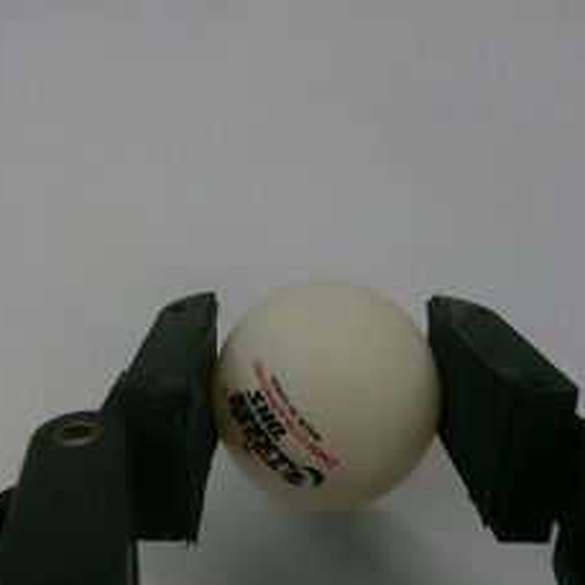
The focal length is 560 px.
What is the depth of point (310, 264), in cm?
17.1
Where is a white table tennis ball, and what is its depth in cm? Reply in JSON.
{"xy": [325, 371], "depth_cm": 8.0}
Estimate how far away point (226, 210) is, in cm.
18.2
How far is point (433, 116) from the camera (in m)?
0.213
